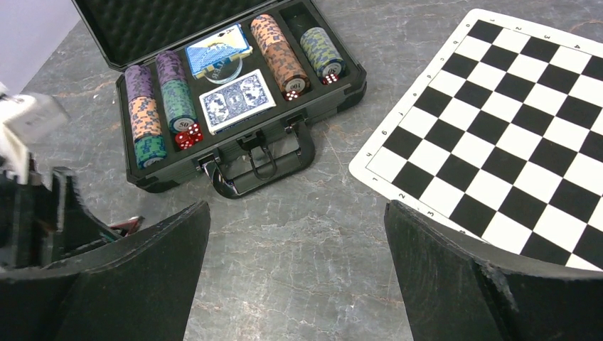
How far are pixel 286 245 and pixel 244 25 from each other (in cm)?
33.6

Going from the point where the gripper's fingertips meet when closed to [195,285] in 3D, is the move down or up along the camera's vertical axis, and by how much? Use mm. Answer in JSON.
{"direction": "down", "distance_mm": 32}

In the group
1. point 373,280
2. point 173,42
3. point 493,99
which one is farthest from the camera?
point 173,42

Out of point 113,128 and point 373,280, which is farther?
point 113,128

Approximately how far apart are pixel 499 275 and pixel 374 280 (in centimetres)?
28.4

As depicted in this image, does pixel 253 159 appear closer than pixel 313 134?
Yes

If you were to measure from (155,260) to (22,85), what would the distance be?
29.72 inches

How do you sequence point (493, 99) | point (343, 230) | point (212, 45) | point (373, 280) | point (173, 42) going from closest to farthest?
point (373, 280)
point (343, 230)
point (493, 99)
point (212, 45)
point (173, 42)

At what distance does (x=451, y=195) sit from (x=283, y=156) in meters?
0.204

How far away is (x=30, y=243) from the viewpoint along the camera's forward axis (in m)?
0.257

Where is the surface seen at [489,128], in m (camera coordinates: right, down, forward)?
(0.233, -0.053, 0.376)

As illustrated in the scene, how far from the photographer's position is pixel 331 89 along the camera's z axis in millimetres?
383

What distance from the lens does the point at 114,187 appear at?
0.451m

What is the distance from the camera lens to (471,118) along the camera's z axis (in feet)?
1.267

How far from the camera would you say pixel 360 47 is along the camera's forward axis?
1.552ft

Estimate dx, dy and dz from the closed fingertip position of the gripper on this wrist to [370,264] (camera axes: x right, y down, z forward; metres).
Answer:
(0.079, 0.086, 0.187)

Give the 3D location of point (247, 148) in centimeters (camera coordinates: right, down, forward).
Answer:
(-6.7, -2.9, 39.3)

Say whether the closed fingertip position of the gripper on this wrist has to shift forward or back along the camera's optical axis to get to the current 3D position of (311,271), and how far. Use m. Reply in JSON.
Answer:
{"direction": "forward", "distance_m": 0.196}

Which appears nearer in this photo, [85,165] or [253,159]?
[253,159]

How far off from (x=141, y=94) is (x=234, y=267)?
10.69 inches

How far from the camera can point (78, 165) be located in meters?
0.483

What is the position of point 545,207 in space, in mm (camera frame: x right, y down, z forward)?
(263, 38, 326)

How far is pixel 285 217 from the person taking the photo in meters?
0.379

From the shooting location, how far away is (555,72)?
390 millimetres

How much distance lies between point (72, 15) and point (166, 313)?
842mm

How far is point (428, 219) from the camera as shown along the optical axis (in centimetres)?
11.4

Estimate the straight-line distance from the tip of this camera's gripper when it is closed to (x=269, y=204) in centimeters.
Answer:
24.5
